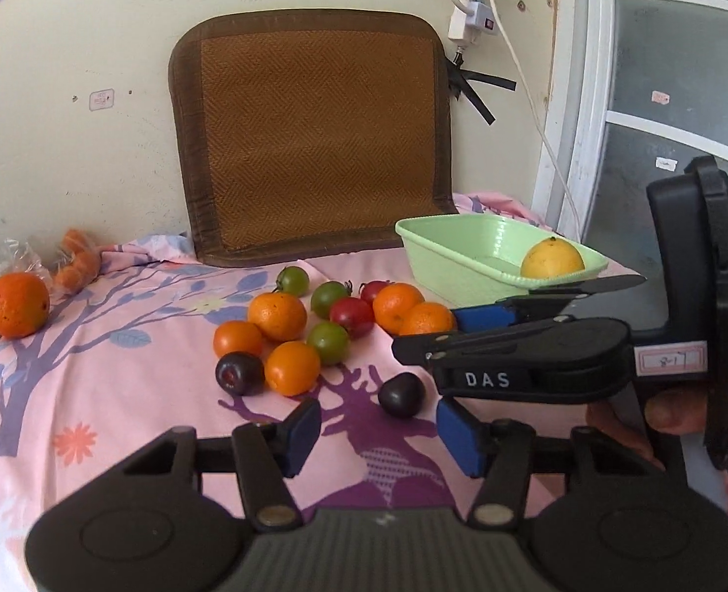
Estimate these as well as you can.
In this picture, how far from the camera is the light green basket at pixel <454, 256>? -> 277 mm.
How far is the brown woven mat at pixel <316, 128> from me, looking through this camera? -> 442 mm.
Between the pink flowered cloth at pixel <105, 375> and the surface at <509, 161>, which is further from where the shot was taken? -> The surface at <509, 161>.
